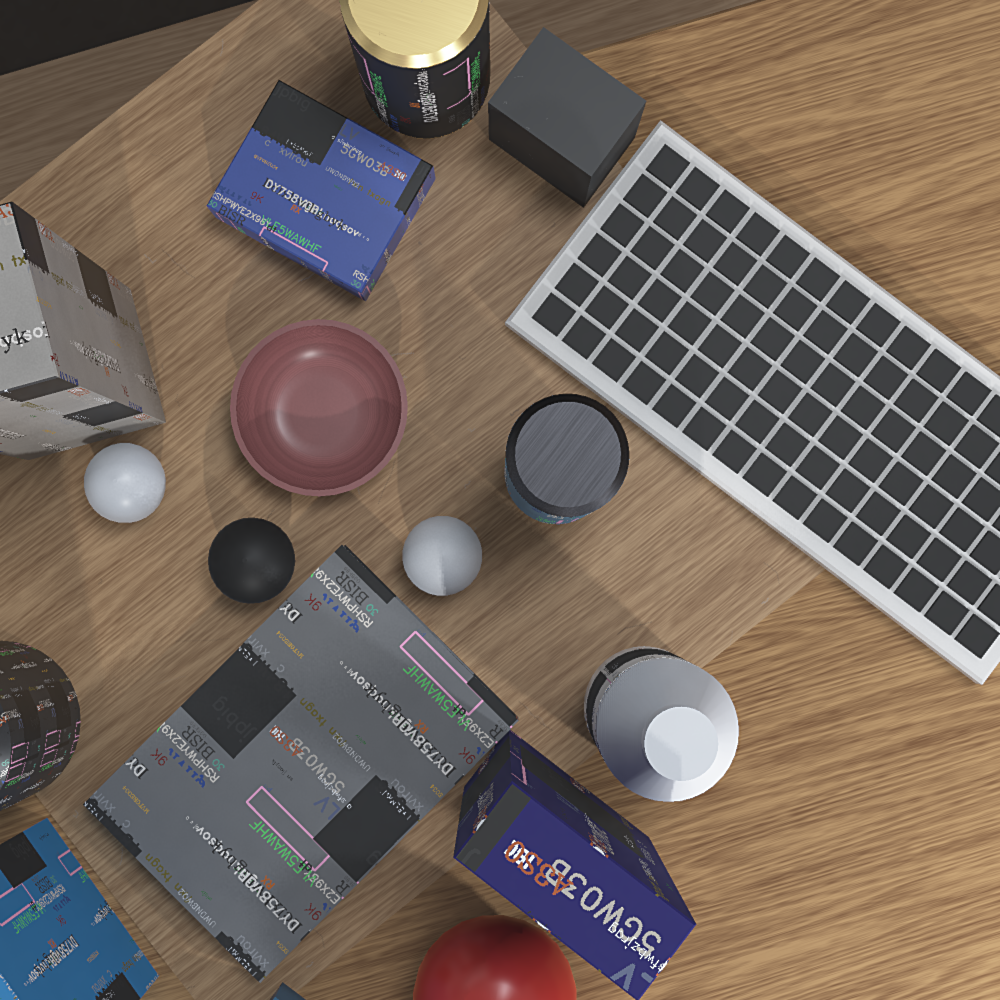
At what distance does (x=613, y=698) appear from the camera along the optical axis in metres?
0.669

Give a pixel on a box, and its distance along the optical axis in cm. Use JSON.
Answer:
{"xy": [322, 190], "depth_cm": 76.5}

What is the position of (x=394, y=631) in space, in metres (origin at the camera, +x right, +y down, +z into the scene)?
(-0.053, 0.065, 0.767)

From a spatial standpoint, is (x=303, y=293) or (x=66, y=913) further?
(x=303, y=293)

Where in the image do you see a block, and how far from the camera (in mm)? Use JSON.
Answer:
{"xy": [564, 117], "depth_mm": 730}

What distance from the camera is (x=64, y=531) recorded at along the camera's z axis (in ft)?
2.581

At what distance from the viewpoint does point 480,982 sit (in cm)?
71.0

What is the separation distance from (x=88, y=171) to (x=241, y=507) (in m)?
0.191

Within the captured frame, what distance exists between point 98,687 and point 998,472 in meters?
0.467

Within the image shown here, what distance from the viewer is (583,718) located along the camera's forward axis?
0.783 meters

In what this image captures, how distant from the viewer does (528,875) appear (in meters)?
0.593

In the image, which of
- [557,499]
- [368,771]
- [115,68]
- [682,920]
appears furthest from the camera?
[115,68]

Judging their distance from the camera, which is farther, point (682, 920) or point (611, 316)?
point (611, 316)

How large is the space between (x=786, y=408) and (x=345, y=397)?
0.223 meters

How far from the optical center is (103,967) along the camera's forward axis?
2.368 ft

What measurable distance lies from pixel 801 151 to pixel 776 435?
151 millimetres

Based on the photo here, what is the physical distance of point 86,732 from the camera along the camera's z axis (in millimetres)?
783

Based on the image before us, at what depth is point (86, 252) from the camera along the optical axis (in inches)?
31.20

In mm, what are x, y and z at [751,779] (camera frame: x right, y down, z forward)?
(128, 142, 783)
